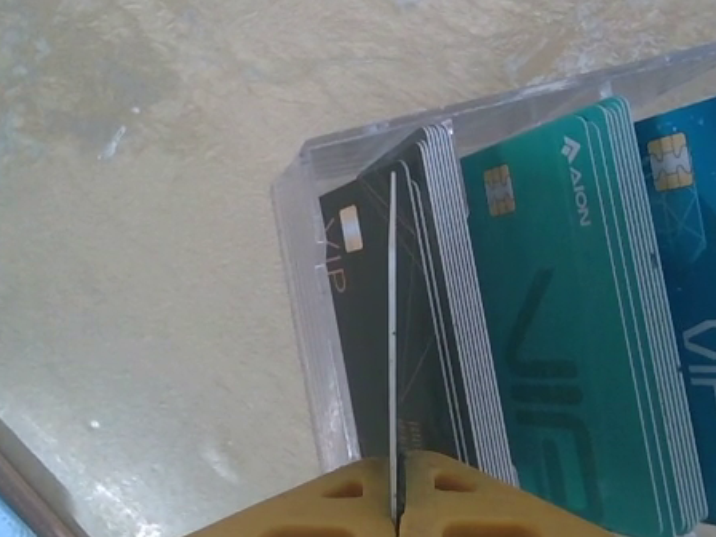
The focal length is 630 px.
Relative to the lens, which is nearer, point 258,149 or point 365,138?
point 365,138

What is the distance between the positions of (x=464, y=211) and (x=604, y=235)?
0.028 meters

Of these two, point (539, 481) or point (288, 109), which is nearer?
point (539, 481)

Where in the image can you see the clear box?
(298, 278)

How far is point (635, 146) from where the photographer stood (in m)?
0.119

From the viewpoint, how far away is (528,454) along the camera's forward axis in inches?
5.68

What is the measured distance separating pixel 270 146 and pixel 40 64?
77 millimetres

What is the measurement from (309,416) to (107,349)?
0.212 ft

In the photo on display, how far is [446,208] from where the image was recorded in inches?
5.09

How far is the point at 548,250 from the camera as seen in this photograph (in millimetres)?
132

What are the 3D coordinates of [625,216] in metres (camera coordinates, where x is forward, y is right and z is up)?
(0.119, 0.052, 0.010)

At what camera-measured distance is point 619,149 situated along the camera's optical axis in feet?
0.390

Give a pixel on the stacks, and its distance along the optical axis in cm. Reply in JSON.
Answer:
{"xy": [561, 310], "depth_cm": 13.1}

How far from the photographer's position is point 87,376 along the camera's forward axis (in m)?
0.197

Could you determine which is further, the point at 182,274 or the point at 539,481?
the point at 182,274

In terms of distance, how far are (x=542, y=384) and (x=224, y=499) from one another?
0.349 ft

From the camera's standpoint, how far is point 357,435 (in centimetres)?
14.6

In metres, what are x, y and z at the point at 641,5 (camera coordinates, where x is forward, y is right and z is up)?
(0.179, 0.084, 0.078)

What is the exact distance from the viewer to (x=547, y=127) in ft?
0.421
